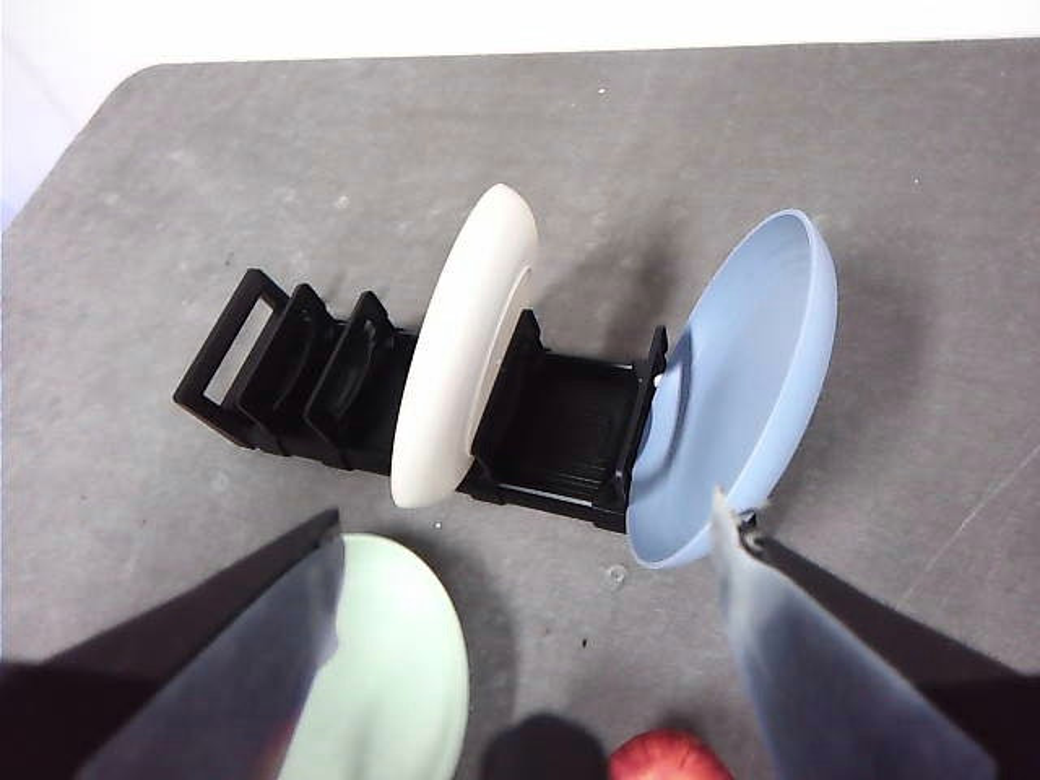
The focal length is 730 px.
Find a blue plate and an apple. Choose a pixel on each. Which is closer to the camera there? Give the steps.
Blue plate: pixel (738, 390), depth ≈ 39.4 cm
Apple: pixel (662, 754), depth ≈ 34.3 cm
Compare the depths: 34.3 < 39.4
Answer: apple
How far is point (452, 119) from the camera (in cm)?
70.8
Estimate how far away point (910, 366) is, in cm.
46.5
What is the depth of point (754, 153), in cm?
58.4
